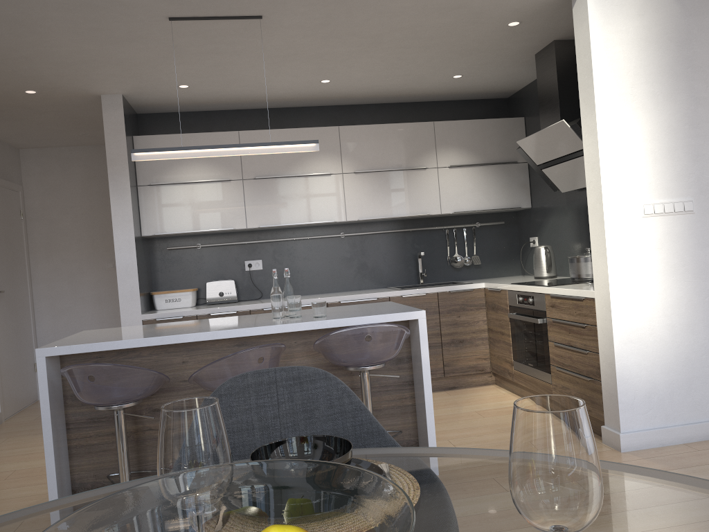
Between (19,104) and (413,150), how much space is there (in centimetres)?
309

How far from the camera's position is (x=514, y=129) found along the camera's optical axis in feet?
17.6

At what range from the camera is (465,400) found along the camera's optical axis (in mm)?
4645

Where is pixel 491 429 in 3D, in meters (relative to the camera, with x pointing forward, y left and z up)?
(3.85, -0.86, -1.02)

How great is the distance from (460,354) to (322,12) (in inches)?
112

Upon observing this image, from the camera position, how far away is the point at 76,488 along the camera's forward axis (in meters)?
3.01

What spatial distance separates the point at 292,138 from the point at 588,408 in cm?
304

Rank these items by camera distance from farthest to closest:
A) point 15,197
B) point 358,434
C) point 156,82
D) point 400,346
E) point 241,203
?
point 15,197 → point 241,203 → point 156,82 → point 400,346 → point 358,434

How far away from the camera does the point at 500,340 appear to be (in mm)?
4794

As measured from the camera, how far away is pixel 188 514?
552mm

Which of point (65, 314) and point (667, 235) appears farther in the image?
point (65, 314)

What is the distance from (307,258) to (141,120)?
1816 millimetres

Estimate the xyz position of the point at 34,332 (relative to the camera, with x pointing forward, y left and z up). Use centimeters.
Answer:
(610, 318, -66)

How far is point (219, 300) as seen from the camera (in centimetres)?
510

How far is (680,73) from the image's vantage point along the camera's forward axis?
3.31 meters

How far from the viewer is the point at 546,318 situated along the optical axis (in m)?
4.00

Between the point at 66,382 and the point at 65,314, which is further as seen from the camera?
the point at 65,314

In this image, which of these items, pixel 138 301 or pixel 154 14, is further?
pixel 138 301

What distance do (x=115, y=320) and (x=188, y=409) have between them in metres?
6.07

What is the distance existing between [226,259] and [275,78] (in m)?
1.62

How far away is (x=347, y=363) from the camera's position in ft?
9.35

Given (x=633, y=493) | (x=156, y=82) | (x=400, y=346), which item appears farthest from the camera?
(x=156, y=82)

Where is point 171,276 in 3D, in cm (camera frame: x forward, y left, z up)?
(521, 155, -9)
